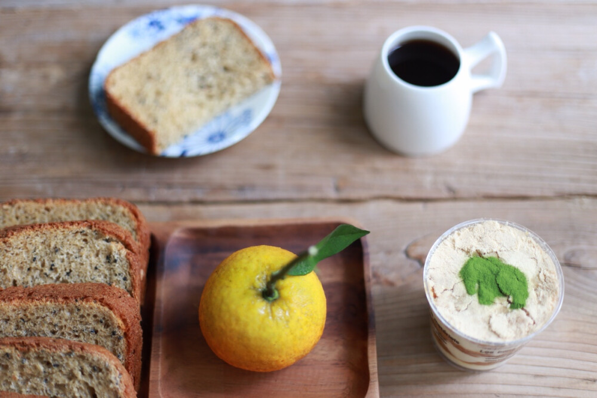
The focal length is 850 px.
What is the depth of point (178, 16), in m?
0.697
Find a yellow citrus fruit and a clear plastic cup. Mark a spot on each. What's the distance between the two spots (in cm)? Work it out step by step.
Yellow citrus fruit: at (259, 316), depth ≈ 51.9 cm
Clear plastic cup: at (471, 345), depth ≈ 52.8 cm
Gap in the image plane ≈ 13.2 cm
Depth gap = 52.8 - 51.9 = 0.9 cm
Distance = √(gap in the image plane² + depth gap²) = √(13.2² + 0.9²) = 13.2 cm
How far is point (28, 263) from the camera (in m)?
0.564
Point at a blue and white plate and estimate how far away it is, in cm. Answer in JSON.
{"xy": [160, 31], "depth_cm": 69.2}
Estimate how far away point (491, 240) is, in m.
0.545
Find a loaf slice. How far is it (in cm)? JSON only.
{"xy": [185, 82], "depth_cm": 66.1}
